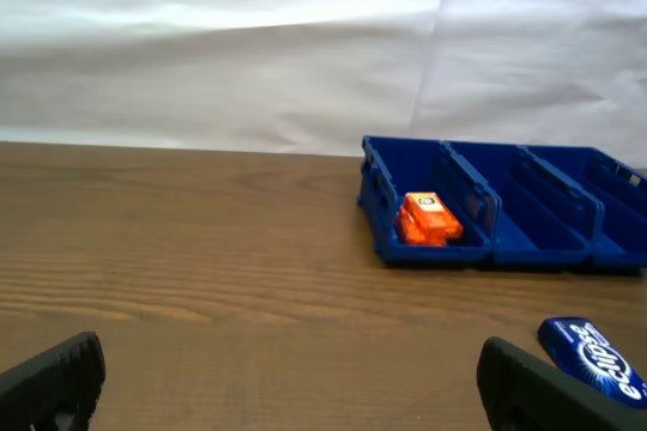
How far are the gripper fingertips from the blue packet near (585, 354) in millimetres? Tell me briefly.
Around 290 mm, I'd say.
